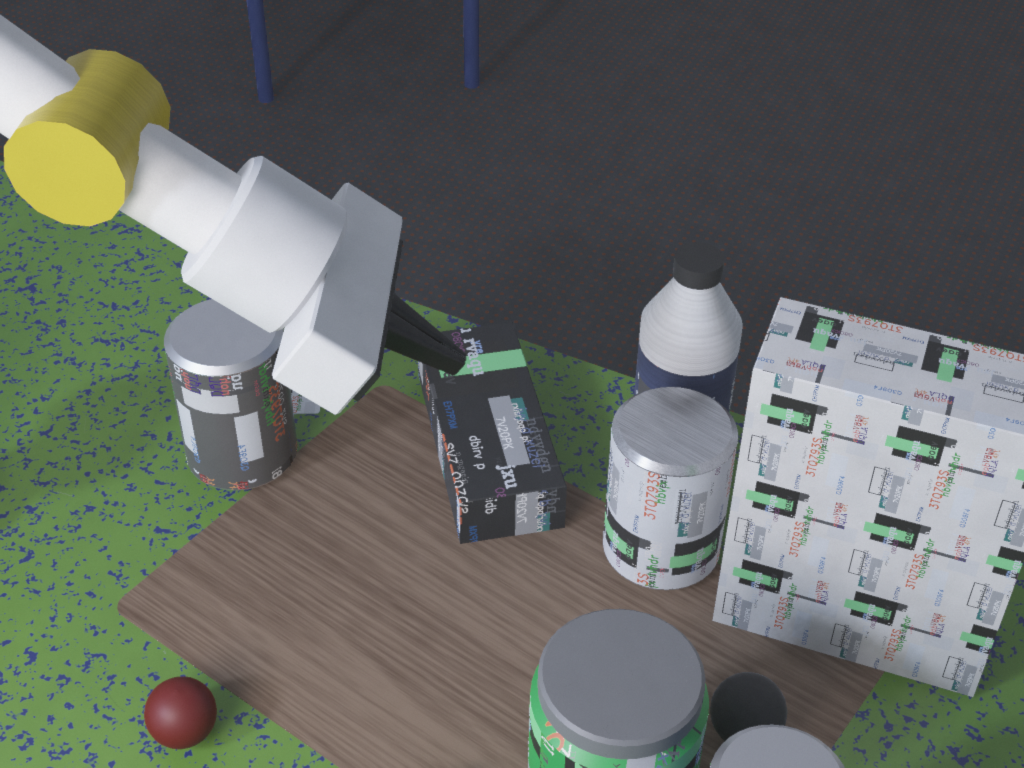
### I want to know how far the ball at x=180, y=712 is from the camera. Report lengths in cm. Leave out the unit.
82.2

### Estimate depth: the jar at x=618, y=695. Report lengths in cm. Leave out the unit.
72.9

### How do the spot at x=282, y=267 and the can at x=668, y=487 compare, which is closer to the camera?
spot at x=282, y=267

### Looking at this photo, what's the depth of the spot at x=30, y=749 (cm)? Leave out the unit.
84.6

